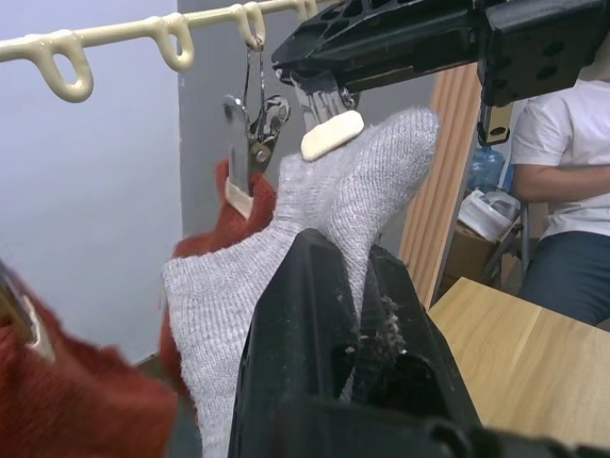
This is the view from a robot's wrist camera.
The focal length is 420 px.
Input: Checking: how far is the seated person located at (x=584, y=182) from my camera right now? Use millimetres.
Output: Approx. 964 millimetres.
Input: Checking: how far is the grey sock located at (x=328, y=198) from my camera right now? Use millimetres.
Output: Approx. 98 millimetres.
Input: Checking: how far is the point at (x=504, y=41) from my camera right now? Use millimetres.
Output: Approx. 121 millimetres.
